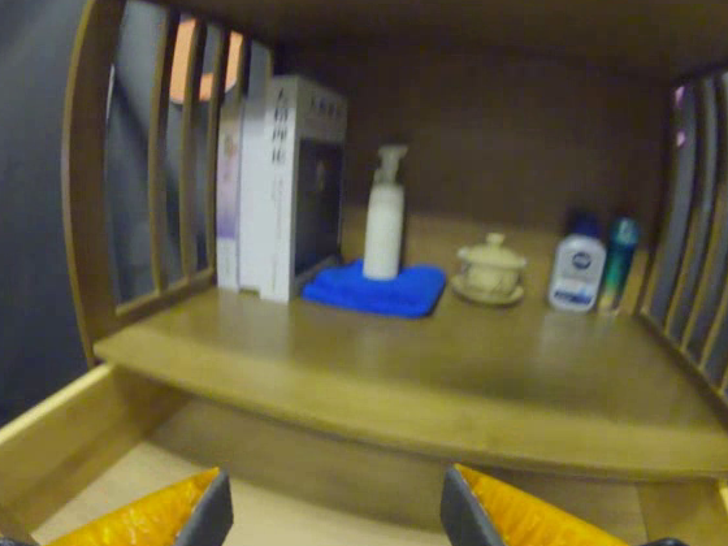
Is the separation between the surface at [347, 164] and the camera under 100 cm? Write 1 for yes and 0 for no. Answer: 1
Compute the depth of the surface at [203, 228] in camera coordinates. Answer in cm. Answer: About 45.8 cm.
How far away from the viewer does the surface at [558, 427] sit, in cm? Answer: About 23.1 cm.
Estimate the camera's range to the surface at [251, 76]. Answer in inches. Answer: I'd say 18.6 in.
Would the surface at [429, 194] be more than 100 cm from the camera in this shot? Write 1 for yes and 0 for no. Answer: 0
